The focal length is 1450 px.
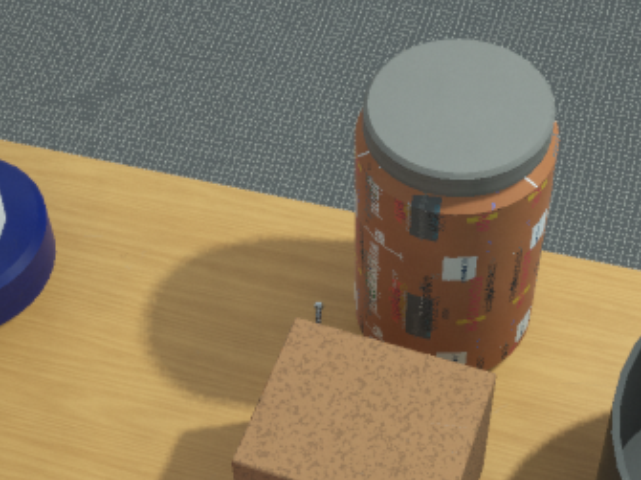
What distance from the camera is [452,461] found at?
587 millimetres

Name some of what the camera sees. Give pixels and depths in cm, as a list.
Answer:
- box (364, 461): 58.7 cm

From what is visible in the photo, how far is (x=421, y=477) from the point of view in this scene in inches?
22.94

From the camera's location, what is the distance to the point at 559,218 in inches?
63.74

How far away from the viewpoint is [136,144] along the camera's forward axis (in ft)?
5.584

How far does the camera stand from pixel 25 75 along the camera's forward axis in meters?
1.776

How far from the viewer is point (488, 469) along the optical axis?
677 millimetres

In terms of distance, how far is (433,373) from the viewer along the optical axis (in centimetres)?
61.2

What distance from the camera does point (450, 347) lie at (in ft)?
2.228
